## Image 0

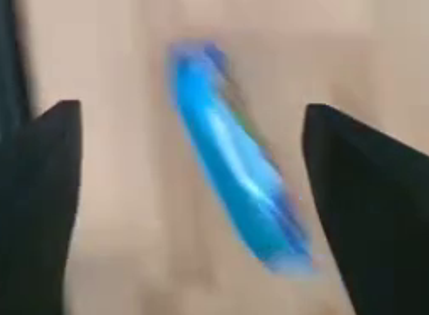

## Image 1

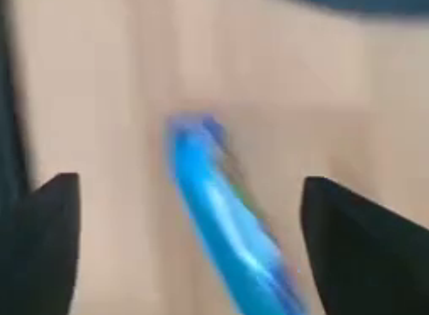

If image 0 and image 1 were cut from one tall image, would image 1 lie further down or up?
Up
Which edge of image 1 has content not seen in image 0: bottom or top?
Top
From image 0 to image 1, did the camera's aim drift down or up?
Up
